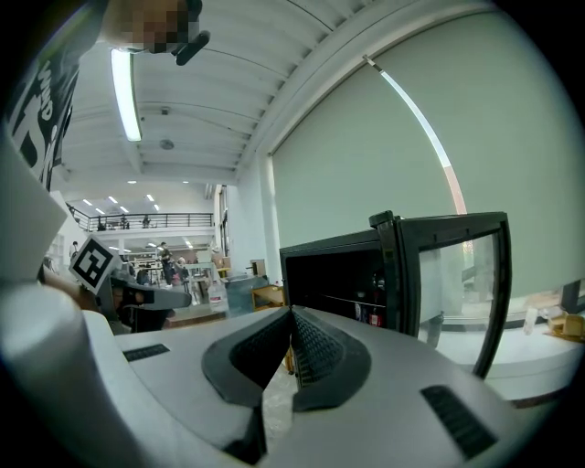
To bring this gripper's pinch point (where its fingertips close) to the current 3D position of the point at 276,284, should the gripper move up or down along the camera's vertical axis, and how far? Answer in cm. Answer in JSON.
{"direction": "down", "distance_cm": 57.4}

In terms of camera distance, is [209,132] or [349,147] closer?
[349,147]

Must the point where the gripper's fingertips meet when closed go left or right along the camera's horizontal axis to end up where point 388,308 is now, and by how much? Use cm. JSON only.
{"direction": "right", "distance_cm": 13.3}

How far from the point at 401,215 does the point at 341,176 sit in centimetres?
58.3

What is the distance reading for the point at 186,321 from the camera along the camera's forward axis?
5.345ft

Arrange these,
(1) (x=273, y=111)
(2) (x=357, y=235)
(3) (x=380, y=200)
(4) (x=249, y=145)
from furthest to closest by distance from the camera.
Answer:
(4) (x=249, y=145), (1) (x=273, y=111), (3) (x=380, y=200), (2) (x=357, y=235)

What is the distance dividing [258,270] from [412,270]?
1.88 m

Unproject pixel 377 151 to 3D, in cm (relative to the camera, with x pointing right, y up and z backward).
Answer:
(62.4, 62.1, -81.3)

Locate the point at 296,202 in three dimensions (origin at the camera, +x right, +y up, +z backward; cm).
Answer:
(5.1, 39.8, -157.8)

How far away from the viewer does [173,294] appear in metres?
0.17

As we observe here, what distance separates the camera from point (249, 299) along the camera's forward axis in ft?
4.92

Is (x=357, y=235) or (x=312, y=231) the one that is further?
(x=312, y=231)

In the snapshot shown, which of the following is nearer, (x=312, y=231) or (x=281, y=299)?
(x=281, y=299)

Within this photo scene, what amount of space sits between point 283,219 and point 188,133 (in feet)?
6.67

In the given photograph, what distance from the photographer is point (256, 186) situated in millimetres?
2010

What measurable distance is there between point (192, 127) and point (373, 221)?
2.58 metres

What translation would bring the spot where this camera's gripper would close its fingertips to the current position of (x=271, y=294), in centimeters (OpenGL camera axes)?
(-18.4, -49.8, -113.0)

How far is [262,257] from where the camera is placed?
6.158 feet

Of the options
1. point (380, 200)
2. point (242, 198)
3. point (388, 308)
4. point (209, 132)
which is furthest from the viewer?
point (242, 198)

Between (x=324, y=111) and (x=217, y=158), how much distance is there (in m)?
2.16

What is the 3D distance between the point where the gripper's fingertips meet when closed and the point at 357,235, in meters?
0.19

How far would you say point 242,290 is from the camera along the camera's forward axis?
1.48m

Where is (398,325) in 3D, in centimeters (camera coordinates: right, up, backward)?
(13.3, -11.2, -12.8)

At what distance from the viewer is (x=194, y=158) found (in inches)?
82.08

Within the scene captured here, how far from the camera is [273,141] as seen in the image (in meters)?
1.78

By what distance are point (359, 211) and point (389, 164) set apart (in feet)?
1.31

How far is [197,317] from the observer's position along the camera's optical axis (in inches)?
69.05
